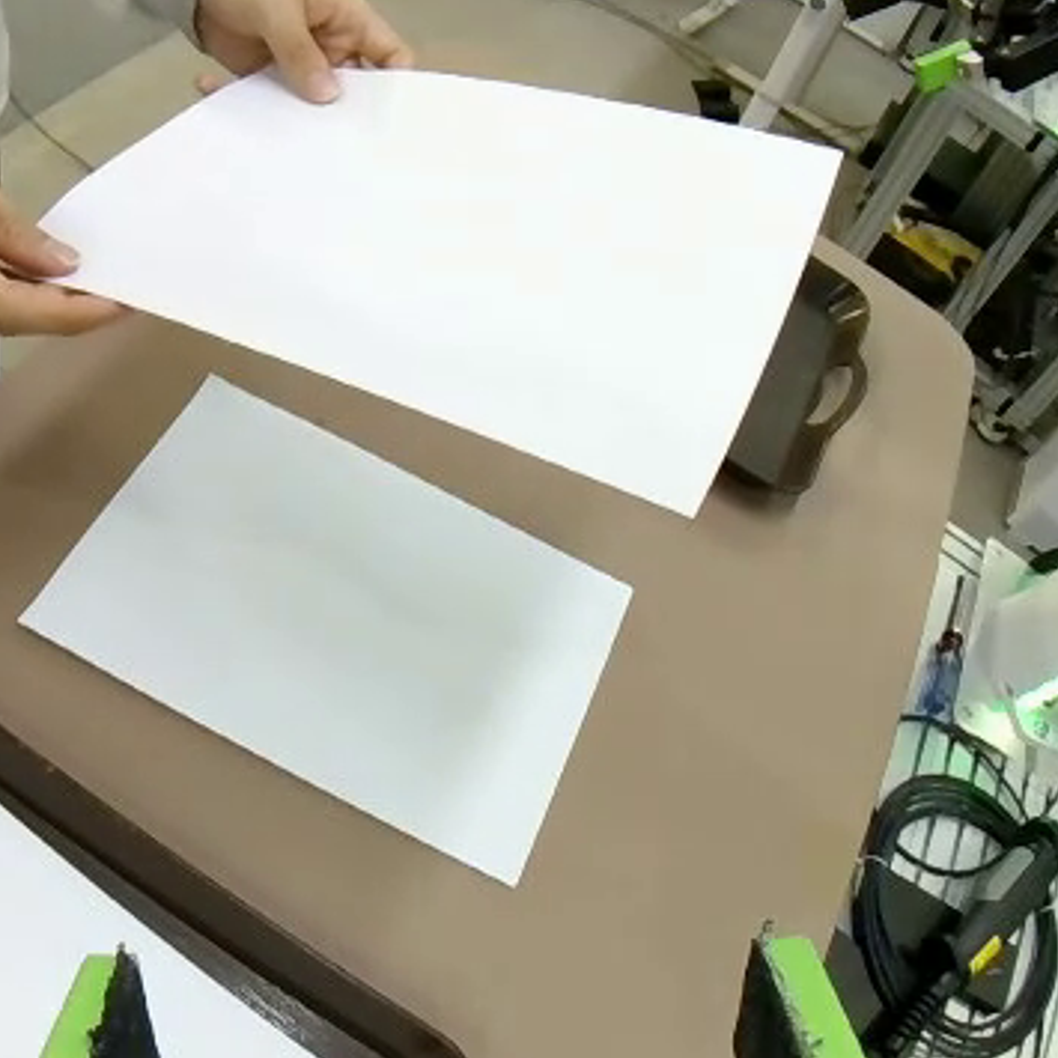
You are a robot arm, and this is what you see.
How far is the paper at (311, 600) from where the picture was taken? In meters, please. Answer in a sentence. Seen from the camera, the paper at (311, 600) lies at a depth of 0.60 m.
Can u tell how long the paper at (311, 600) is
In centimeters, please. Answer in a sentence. Physically, the paper at (311, 600) is about 30 cm in length.
